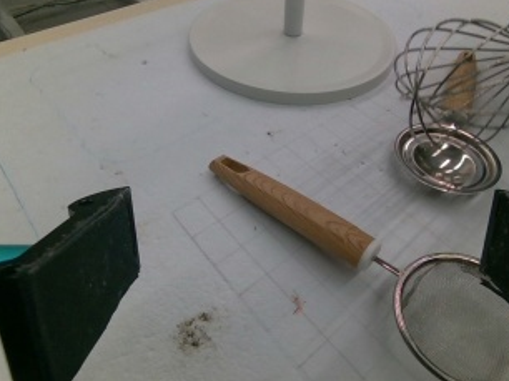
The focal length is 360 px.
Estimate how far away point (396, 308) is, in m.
0.175
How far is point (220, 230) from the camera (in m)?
0.224
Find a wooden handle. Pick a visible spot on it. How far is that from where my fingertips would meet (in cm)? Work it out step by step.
Where the fingertips would meet: at (303, 206), depth ≈ 11.4 cm
Wooden handle: at (308, 218), depth ≈ 20.6 cm
Ahead = object depth - fingertip depth = 20.6 - 11.4 = 9.2 cm
Right of the fingertips ≈ 1.0 cm
Down from the fingertips ≈ 1.3 cm
Distance = √(ahead² + right² + down²) = √(9.2² + 1.0² + 1.3²) = 9.3 cm
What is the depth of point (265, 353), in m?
0.179
